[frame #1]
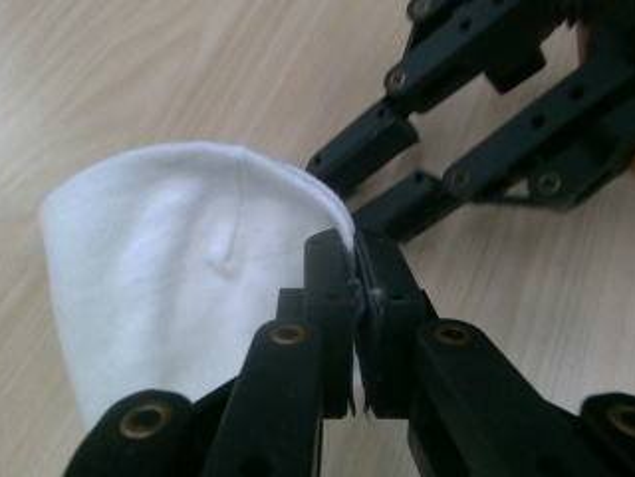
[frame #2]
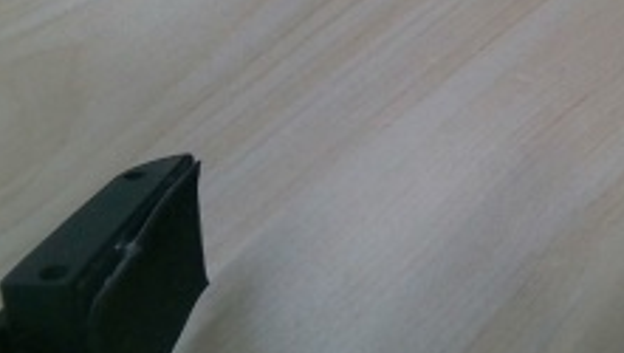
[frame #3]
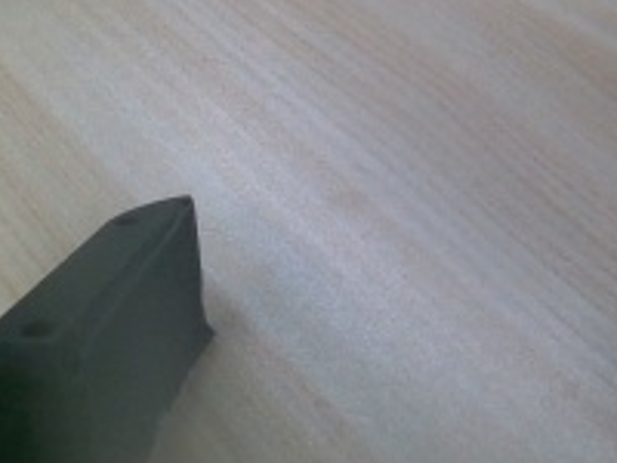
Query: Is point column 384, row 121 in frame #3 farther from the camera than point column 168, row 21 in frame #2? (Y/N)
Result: N.
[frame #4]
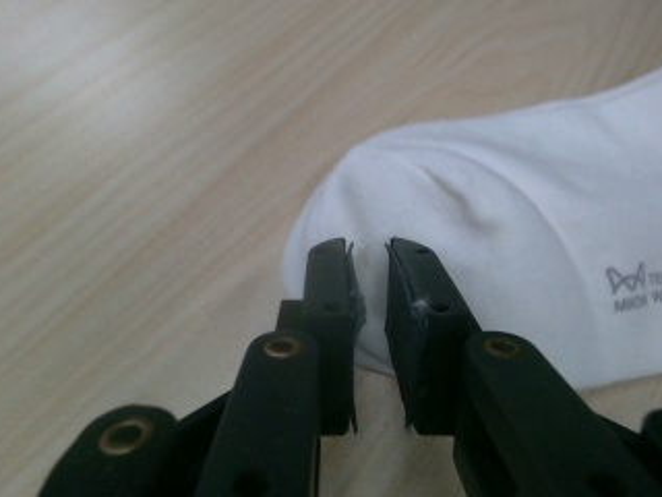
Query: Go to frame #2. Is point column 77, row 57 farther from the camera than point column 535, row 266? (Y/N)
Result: Y.
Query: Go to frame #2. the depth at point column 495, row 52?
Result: Approximately 14.5 centimeters.
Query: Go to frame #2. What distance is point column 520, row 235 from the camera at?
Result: Approximately 12.6 centimeters.
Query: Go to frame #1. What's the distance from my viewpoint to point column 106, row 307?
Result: Approximately 11.3 centimeters.
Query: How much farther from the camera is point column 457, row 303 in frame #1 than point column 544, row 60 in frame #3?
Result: 3.4 centimeters.
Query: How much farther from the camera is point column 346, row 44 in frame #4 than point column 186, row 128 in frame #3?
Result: 3.8 centimeters.
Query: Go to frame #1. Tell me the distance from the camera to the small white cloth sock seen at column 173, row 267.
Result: Approximately 12.2 centimeters.
